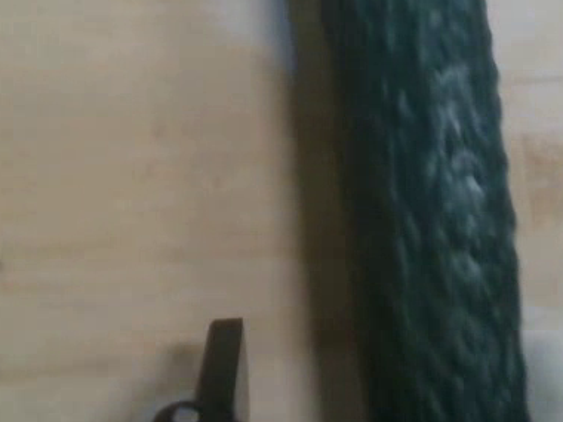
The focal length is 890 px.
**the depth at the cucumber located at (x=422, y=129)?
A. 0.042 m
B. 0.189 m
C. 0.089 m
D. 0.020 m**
B.

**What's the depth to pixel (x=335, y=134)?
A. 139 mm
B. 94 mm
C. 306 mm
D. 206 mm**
D.

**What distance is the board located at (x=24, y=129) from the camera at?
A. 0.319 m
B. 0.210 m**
B.

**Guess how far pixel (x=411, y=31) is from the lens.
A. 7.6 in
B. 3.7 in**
A.

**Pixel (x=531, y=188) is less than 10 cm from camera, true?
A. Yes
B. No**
B.

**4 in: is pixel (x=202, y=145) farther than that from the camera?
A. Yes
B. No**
A.

